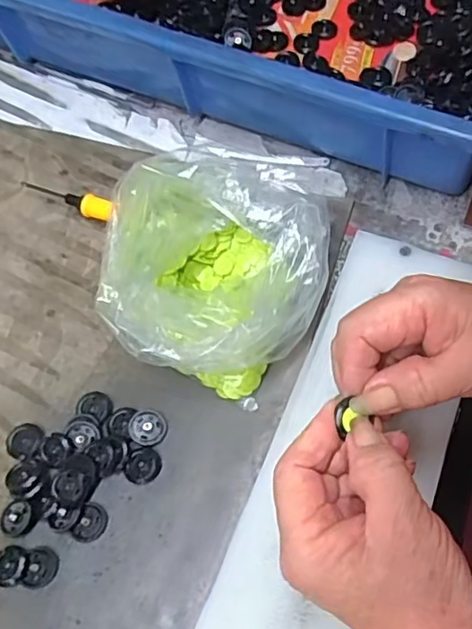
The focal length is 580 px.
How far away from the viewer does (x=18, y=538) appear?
0.33 meters

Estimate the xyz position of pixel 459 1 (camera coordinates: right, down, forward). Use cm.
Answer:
(18.1, -24.9, 44.7)

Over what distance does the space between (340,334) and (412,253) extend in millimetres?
140

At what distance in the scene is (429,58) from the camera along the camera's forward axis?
0.42m

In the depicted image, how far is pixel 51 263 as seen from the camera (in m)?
0.41

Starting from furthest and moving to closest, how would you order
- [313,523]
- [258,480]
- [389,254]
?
[389,254] > [258,480] > [313,523]

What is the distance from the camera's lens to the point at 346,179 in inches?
15.90

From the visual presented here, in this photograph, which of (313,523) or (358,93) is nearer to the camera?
(313,523)

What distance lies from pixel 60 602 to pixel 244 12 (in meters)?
0.42

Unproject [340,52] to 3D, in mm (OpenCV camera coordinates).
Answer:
(84, -199, 444)

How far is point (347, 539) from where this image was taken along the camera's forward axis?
0.22 meters

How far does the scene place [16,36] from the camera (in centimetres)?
46.2

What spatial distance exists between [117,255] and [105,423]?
0.314ft

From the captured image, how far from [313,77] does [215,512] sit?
0.25m

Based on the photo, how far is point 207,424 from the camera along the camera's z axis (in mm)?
345

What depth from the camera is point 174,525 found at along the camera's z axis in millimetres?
324

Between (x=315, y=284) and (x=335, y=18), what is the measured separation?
253 millimetres

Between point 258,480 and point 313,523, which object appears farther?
point 258,480

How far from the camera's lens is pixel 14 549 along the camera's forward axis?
330 mm

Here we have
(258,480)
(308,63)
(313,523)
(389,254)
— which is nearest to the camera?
(313,523)

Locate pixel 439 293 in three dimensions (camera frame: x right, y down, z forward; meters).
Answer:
(0.089, -0.009, 0.241)

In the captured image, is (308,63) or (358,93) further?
(308,63)

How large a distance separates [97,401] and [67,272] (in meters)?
0.10
